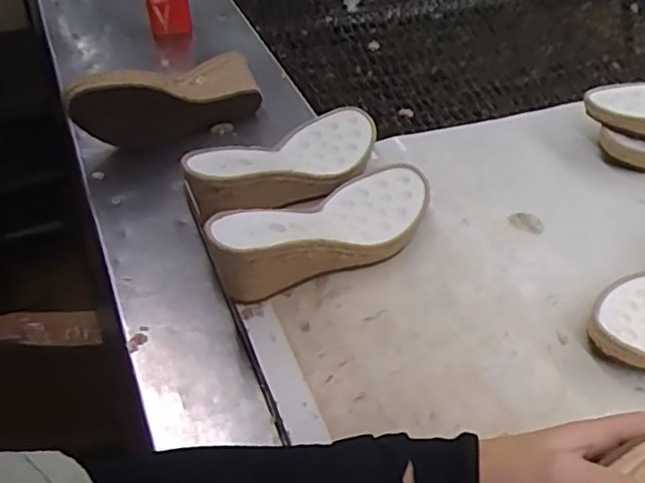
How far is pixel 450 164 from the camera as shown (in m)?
0.646

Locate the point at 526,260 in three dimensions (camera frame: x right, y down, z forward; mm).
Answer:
(180, 17, 554)

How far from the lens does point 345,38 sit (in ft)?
2.974

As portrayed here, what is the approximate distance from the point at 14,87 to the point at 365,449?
111.6cm

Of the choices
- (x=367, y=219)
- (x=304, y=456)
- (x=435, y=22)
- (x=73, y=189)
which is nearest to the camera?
(x=304, y=456)

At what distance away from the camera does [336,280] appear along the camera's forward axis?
522 mm

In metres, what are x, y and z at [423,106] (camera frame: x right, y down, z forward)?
(0.128, -0.173, 0.799)

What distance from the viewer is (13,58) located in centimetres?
123.5

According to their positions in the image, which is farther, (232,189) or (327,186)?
(327,186)

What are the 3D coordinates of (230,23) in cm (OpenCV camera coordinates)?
(-12.8, -30.1, 86.5)

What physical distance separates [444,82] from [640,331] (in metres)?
0.482

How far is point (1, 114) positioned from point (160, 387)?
99.3cm

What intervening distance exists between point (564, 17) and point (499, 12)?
106 millimetres

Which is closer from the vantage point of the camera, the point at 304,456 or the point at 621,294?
the point at 304,456

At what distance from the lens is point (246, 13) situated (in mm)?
970

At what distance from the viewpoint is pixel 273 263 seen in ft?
1.521

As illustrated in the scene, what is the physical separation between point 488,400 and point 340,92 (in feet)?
1.525

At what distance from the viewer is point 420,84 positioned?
84.9cm

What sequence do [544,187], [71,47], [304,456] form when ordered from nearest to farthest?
[304,456] → [544,187] → [71,47]

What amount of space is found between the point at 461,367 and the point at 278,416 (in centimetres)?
14.1

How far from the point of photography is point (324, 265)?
0.508 m

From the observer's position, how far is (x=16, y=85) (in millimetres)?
1195

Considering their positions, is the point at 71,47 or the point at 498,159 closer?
the point at 498,159
